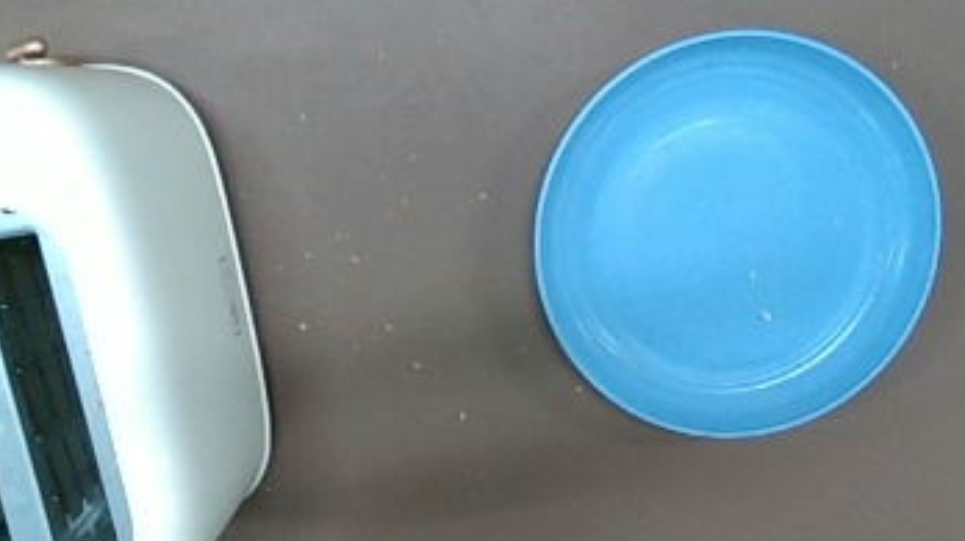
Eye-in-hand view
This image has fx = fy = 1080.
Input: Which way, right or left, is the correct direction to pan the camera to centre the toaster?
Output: left
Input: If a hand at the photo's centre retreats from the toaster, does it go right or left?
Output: right
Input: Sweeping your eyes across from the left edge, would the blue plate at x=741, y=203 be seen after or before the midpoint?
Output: after
